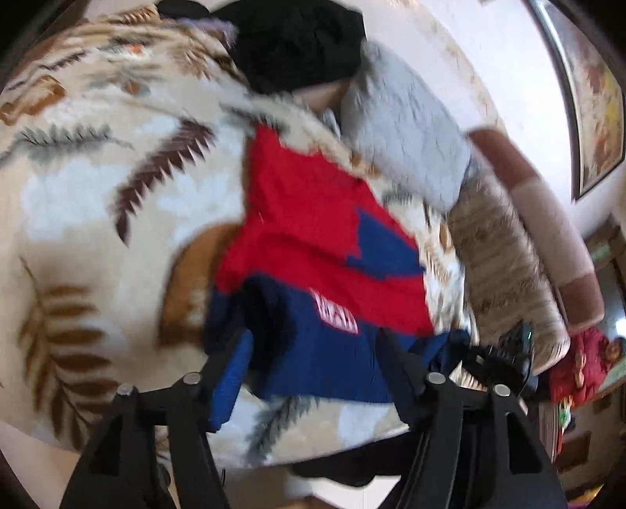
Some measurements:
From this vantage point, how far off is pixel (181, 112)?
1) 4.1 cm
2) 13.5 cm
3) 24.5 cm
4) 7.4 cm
3)
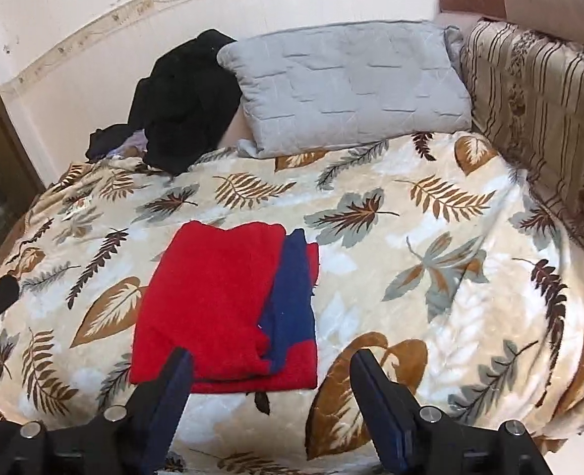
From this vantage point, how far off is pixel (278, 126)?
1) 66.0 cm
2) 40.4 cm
1)
